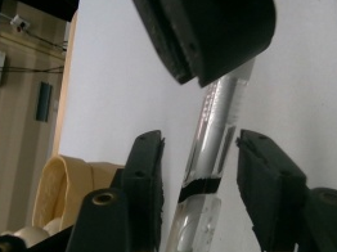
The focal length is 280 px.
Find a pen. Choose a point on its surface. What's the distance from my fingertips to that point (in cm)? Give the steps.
Where the fingertips would meet: pixel (195, 156), depth ≈ 11.4 cm
Pen: pixel (211, 143), depth ≈ 8.5 cm
Forward = object depth − fingertip depth = 8.5 − 11.4 = -2.9 cm
Right of the fingertips ≈ 0.3 cm
Down from the fingertips ≈ -0.6 cm
Distance = √(forward² + right² + down²) = √((-2.9)² + 0.3² + (-0.6)²) = 3.0 cm
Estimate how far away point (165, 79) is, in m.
0.257
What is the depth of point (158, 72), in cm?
26.6
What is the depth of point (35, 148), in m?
1.420
